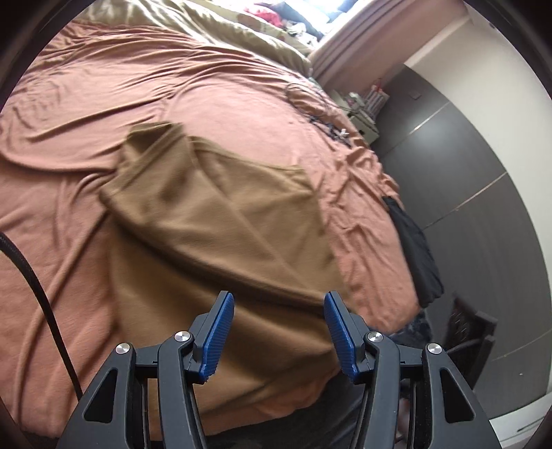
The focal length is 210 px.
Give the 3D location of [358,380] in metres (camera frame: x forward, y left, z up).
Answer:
(0.062, -0.030, -0.052)

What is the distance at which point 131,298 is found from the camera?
0.142 m

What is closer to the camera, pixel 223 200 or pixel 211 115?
pixel 223 200

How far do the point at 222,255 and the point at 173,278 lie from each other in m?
0.048

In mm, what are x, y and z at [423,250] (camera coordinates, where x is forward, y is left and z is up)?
(614, -511, -38)

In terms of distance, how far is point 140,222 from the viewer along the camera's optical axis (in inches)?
5.96

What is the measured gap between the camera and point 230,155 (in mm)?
292

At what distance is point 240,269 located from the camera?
183 millimetres

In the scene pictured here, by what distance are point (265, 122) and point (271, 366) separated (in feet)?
1.567

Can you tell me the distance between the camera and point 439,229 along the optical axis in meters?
1.167

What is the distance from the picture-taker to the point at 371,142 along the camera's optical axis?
5.156 ft

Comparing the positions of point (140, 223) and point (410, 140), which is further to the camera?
point (410, 140)

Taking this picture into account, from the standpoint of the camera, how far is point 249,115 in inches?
16.79

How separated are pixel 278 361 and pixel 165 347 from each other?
5.38 inches

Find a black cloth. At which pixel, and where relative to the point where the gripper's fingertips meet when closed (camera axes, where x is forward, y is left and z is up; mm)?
[417, 252], offset (435, -445, -5)

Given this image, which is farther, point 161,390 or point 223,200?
point 223,200

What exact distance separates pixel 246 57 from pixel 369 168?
616 mm

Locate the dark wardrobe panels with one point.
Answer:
[483,214]

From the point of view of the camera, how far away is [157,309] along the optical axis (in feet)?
0.495
